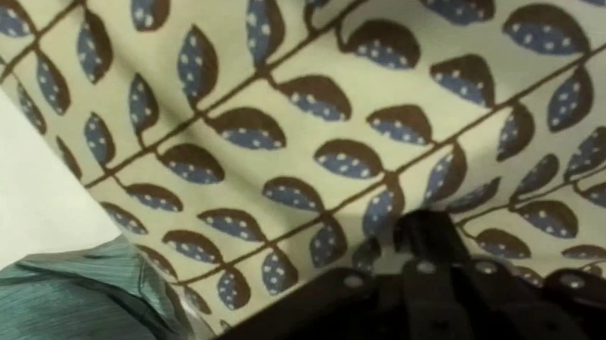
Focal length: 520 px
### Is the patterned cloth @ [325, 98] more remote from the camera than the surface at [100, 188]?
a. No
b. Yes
a. No

